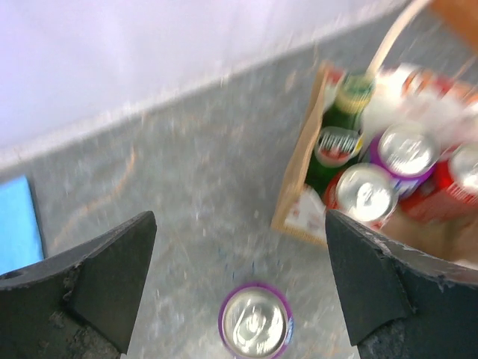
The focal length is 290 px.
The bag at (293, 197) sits 24.9 cm from the camera.
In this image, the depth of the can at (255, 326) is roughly 23.7 cm.
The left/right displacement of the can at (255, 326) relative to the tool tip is 1.2 cm to the right.
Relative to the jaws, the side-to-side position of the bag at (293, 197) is 4.6 cm to the right.
